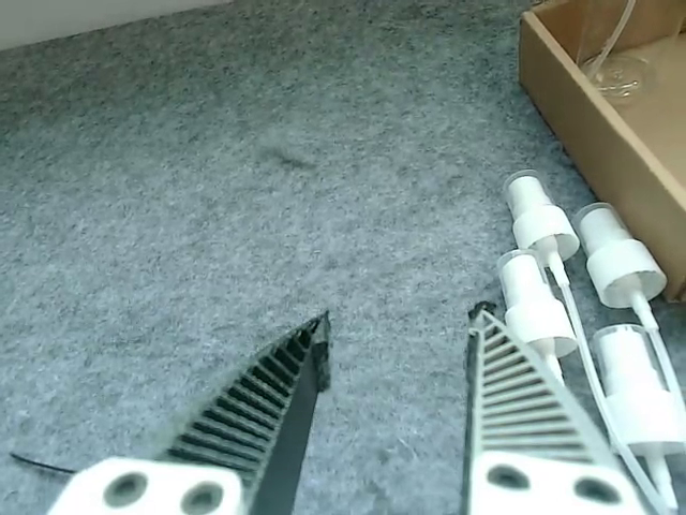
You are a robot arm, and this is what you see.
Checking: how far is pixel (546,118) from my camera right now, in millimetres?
251 millimetres
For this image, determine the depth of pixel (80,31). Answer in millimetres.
407 millimetres
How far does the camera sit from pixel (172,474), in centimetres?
8 centimetres
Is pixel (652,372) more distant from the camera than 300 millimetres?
Nope
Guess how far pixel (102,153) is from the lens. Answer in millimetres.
313 millimetres
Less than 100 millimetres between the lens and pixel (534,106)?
Nope
